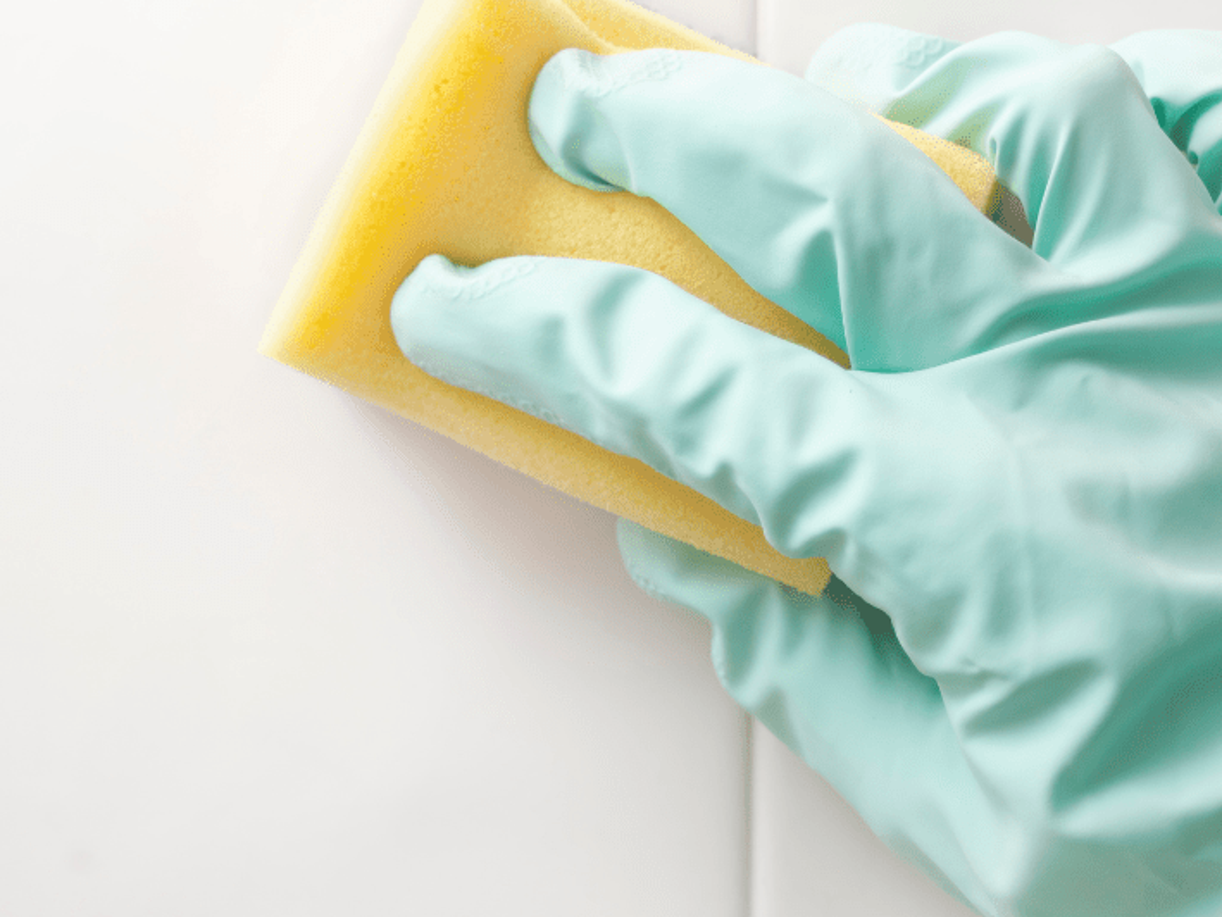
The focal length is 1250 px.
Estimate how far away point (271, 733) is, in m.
0.221
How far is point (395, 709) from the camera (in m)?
0.222
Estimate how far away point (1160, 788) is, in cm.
18.7
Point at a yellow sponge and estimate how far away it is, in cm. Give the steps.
Location: (516, 207)
Endpoints: (411, 33), (807, 592)
Apparent size = sqrt((807 - 411)**2 + (592 - 33)**2) = 685 px
Real size ~ 11.0 cm
Distance from the camera = focal length * real size / apparent size = 1250 * 11.0 / 685 = 20.1 cm
